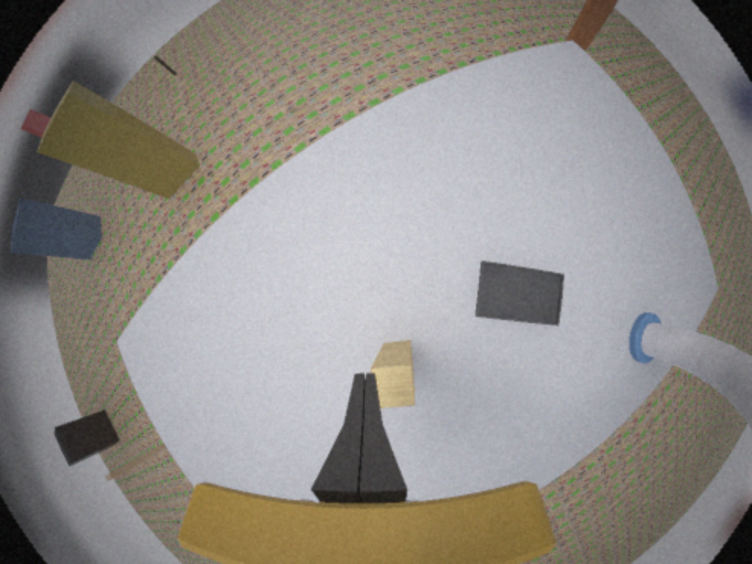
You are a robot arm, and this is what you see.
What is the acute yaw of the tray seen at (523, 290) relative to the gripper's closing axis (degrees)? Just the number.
10
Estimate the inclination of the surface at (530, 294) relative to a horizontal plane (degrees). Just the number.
0
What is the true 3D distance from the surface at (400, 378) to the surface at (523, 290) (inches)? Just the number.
8.8
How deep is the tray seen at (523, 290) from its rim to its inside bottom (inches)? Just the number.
0.3
